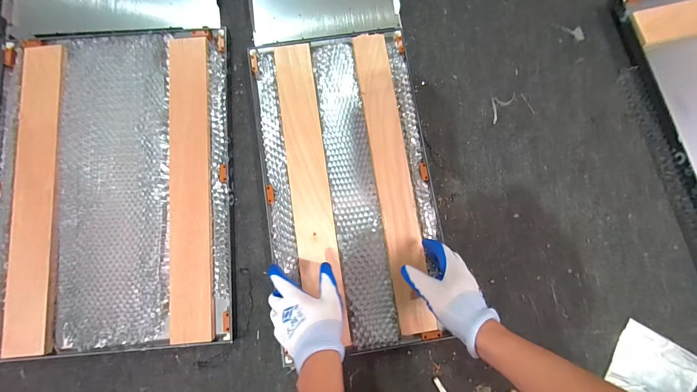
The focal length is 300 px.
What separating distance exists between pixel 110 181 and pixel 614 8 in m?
0.993

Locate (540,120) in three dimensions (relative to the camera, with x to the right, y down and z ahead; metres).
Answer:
(0.363, -0.142, 0.566)

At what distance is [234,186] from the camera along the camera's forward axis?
0.540 meters

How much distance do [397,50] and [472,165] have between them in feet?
0.845

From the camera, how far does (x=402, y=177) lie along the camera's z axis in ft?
1.737

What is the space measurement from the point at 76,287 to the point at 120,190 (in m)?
0.170

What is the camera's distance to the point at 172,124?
1.769ft

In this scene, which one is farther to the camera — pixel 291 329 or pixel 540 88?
pixel 540 88

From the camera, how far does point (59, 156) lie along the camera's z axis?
20.56 inches

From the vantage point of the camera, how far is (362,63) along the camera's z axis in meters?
0.558

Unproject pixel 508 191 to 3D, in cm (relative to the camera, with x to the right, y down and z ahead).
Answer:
(29.0, -0.8, 54.1)

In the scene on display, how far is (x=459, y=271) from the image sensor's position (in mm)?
411

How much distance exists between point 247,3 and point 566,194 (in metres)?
0.701

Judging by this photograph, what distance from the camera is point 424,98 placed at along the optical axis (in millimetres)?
568

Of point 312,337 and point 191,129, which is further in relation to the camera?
point 191,129

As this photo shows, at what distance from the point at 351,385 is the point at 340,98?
19.61 inches

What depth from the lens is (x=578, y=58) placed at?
23.01 inches

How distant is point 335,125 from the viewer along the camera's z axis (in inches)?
21.68

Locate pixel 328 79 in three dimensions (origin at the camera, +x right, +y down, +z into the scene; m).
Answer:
(-0.037, -0.219, 0.562)

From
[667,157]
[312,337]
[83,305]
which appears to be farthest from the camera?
[667,157]

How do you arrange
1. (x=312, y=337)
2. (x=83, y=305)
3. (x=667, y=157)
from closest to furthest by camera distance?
(x=312, y=337) < (x=83, y=305) < (x=667, y=157)

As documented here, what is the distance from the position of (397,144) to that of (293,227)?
0.774 feet

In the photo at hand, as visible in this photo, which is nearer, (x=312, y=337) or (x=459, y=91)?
(x=312, y=337)
